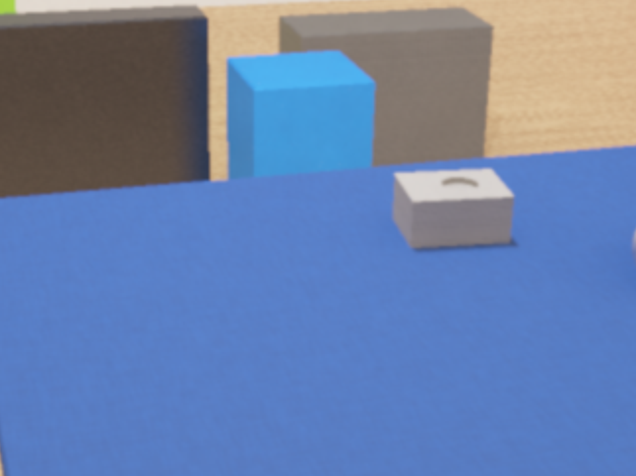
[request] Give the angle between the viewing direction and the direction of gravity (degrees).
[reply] 67°
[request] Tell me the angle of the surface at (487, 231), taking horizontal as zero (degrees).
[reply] 90°
